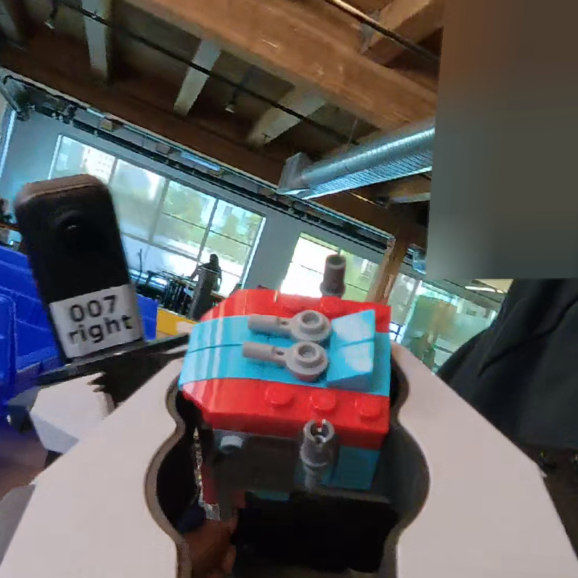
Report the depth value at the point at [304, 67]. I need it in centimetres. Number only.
525.2
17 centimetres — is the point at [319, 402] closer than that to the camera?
Yes
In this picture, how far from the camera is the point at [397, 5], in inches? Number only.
193.0
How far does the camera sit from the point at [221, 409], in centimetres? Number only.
10.2
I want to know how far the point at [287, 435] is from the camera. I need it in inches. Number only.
4.2
